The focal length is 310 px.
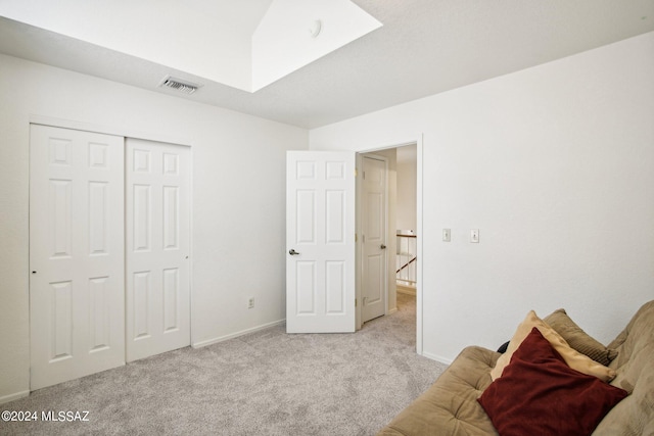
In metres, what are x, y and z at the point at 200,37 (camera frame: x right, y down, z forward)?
(-1.04, -1.48, 2.57)

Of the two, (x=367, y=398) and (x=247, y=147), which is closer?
(x=367, y=398)

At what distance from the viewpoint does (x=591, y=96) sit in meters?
2.08

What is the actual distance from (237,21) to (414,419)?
3.13 m

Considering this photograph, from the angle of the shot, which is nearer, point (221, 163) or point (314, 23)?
point (314, 23)

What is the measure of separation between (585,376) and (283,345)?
2562mm

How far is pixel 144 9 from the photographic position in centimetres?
230

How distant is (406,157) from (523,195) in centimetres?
412

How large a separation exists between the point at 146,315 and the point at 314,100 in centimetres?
259

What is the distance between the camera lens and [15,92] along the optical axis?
2252mm

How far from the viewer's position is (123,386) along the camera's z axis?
2416 millimetres

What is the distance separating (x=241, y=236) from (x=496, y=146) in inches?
104

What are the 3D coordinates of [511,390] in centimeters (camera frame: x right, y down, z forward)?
(76, 72, 130)

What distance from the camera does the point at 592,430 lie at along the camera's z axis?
3.37ft

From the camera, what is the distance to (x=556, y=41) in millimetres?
1984

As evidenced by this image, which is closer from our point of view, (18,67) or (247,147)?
(18,67)

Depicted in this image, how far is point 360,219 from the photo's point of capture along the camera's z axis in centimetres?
372

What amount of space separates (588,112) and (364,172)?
2222 millimetres

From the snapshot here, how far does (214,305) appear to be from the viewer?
329 centimetres

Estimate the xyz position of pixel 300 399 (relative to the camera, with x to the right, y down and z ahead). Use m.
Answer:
(-0.19, 1.30, 2.23)

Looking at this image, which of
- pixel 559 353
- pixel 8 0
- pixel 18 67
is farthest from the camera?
pixel 18 67

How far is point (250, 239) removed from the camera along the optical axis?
359 centimetres

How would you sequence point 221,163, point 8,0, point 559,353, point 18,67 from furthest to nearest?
1. point 221,163
2. point 18,67
3. point 8,0
4. point 559,353
